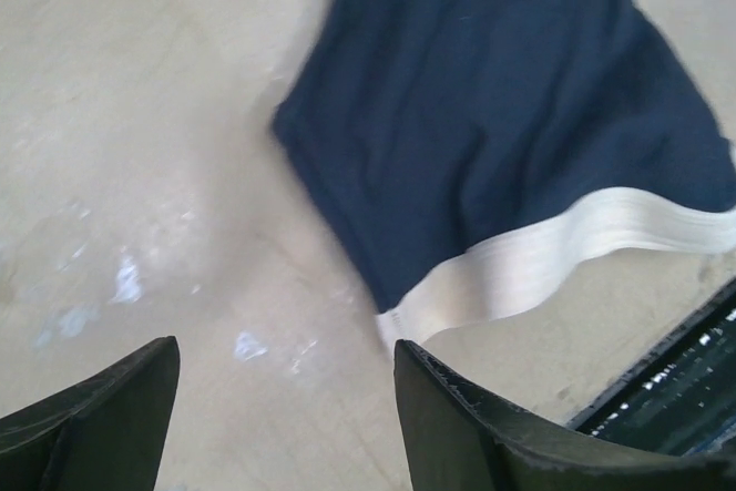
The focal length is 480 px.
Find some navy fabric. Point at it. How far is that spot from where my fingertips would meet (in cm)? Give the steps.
Where the fingertips would meet: pixel (284, 347), depth ≈ 14.8 cm
Navy fabric: pixel (473, 110), depth ≈ 22.7 cm
Forward = object depth − fingertip depth = 22.7 − 14.8 = 7.9 cm
Right of the fingertips ≈ 8.6 cm
Down from the fingertips ≈ -9.9 cm
Straight-line distance = √(forward² + right² + down²) = √(7.9² + 8.6² + (-9.9)²) = 15.3 cm
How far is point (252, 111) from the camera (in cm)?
22.2
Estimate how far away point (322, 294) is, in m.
0.25
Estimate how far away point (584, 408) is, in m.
0.29
